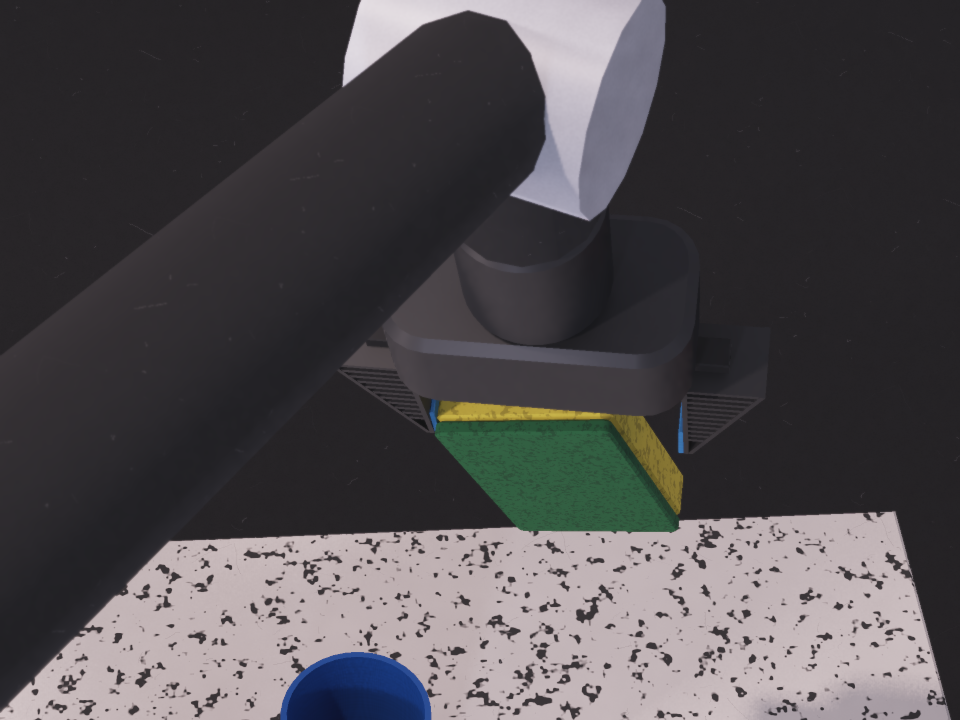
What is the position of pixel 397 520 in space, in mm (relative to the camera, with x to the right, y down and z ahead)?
(-91, 177, 2341)

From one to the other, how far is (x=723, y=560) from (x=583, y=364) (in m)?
0.57

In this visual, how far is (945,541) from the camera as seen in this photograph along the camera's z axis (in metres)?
2.34

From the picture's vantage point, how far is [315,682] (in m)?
1.05

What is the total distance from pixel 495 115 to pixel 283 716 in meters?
0.56

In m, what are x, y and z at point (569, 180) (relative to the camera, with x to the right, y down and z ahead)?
(0.023, -0.046, 0.546)

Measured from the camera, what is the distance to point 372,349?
0.74 meters

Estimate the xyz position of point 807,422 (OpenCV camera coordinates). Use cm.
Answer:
(37.9, 7.2, 245.7)

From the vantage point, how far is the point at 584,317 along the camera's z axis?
67.0cm

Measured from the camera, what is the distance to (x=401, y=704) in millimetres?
1060

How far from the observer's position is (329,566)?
4.005ft

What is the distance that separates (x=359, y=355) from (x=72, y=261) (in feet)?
6.31

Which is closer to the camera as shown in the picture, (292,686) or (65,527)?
(65,527)

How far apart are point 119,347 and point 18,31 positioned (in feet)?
8.58

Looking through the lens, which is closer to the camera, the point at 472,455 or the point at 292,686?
the point at 472,455

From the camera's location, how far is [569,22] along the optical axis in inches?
21.26

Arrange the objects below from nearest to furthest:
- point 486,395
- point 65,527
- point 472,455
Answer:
point 65,527, point 486,395, point 472,455

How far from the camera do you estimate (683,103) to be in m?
2.85

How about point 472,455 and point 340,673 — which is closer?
point 472,455

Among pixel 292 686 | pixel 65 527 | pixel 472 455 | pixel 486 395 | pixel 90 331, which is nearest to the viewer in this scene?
pixel 65 527

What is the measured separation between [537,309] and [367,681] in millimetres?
449

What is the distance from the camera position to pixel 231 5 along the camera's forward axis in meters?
2.96

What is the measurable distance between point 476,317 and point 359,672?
0.41 m
